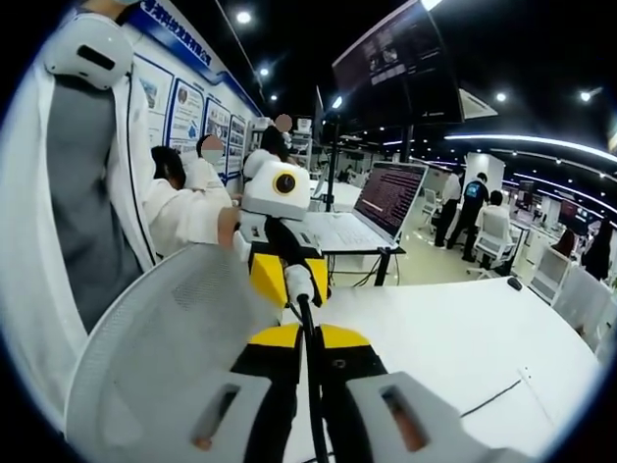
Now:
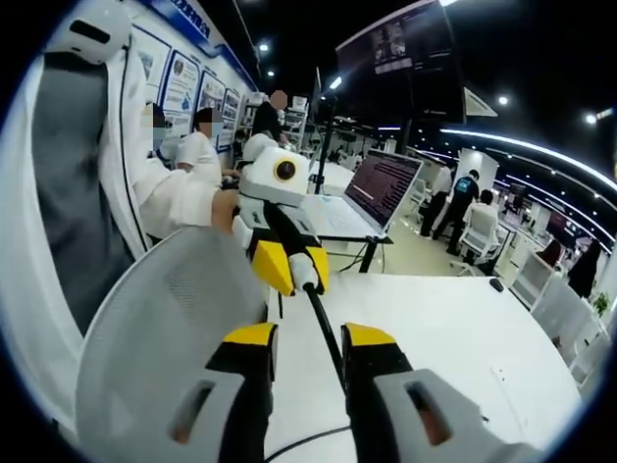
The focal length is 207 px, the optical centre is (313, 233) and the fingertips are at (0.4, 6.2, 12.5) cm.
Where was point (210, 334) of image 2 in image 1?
[219, 347]
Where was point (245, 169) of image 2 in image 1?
[246, 185]
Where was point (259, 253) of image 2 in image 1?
[255, 266]
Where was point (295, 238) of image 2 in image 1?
[295, 251]
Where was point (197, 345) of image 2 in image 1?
[205, 358]
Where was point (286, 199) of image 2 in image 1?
[289, 213]
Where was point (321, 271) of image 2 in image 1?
[319, 282]
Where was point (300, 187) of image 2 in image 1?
[302, 200]
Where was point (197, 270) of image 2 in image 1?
[204, 285]
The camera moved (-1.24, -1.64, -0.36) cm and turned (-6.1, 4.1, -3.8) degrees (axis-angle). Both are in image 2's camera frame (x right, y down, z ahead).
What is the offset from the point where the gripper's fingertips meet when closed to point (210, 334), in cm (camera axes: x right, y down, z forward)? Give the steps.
In image 1: (219, 347)
Lens distortion: too large to triangulate
Estimated depth ≈ 26.0 cm
Right of the camera ≈ -15.7 cm
Down from the camera ≈ 15.3 cm
From the fingertips = (right, down, depth) - fingertips = (-15.7, 15.3, 26.0) - (0.4, 6.2, 12.5) = (-16.1, 9.1, 13.5) cm
Would closing now pinch that exact spot? no
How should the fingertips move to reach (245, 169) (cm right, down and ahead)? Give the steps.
In image 1: (246, 185)
Lens distortion: too large to triangulate
Estimated depth ≈ 22.2 cm
Right of the camera ≈ -7.8 cm
Down from the camera ≈ -7.5 cm
From the fingertips = (right, down, depth) - fingertips = (-7.8, -7.5, 22.2) - (0.4, 6.2, 12.5) = (-8.2, -13.7, 9.7) cm
Would closing now pinch that exact spot? no
